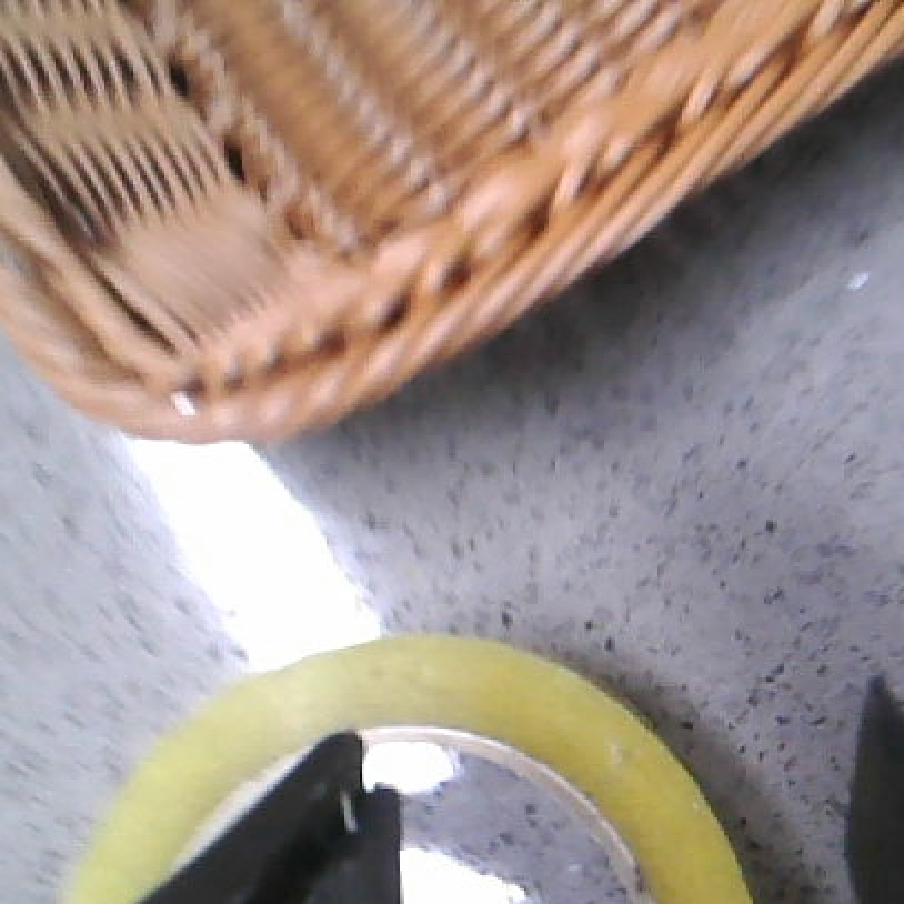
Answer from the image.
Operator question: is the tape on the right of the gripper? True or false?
False
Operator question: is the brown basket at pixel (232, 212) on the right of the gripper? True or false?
False
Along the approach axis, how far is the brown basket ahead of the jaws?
4.2 inches
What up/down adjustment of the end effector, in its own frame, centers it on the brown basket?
Up: 2.0 inches
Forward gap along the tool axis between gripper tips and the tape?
2.1 inches
